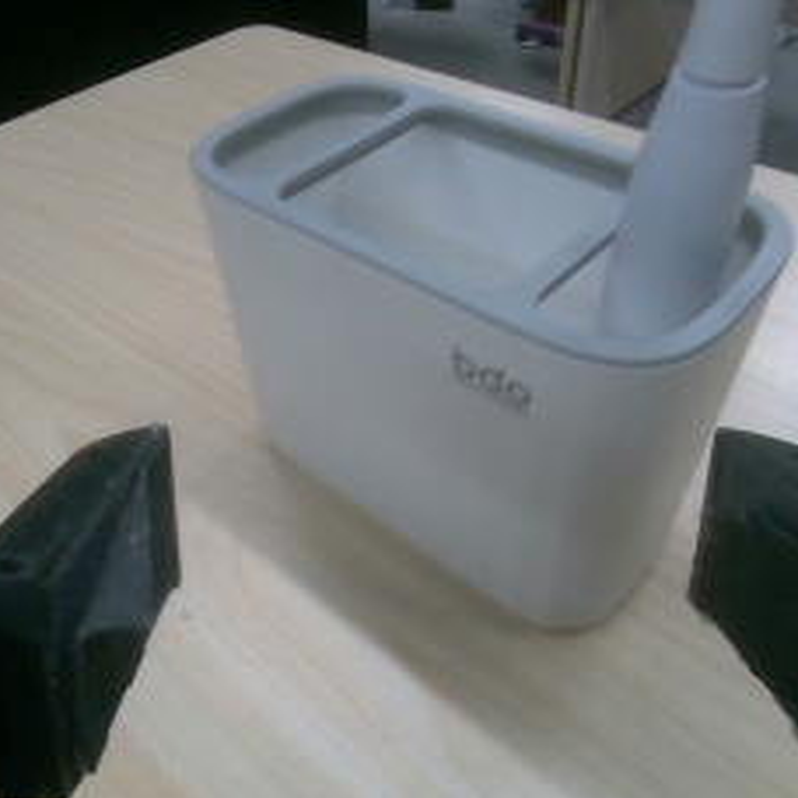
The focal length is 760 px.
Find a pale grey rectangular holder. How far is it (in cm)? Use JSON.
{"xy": [411, 211], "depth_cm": 25.4}
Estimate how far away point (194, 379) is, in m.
0.312
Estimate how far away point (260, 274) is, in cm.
20.9
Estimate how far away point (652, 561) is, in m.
0.230
